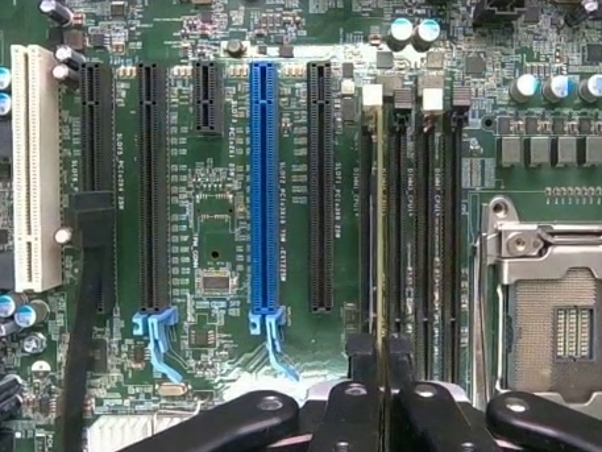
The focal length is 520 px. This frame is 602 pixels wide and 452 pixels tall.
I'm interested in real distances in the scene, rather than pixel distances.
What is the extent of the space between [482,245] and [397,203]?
0.04m

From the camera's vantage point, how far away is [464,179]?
19.0 centimetres

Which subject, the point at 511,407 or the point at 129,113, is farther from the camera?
the point at 129,113

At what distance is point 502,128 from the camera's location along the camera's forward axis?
0.611 feet

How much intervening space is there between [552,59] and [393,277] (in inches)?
4.00

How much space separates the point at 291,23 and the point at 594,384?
0.18 meters

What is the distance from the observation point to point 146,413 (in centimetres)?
20.4

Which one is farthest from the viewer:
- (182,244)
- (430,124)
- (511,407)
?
(182,244)

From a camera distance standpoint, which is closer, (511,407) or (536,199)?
(511,407)

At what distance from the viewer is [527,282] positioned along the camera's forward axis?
189 mm

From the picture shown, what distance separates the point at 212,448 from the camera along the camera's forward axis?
91 mm

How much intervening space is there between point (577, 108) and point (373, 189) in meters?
0.08

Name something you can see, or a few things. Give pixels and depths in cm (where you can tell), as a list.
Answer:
- ram (381, 235)
- empty CPU socket (578, 319): 18.9 cm

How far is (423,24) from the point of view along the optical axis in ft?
0.59

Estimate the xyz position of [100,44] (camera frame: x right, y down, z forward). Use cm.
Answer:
(-7.4, -6.7, 19.4)

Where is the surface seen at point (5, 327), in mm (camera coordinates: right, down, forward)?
(-105, 36, 195)

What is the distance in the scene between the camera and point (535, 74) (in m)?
0.18

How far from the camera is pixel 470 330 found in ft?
0.63
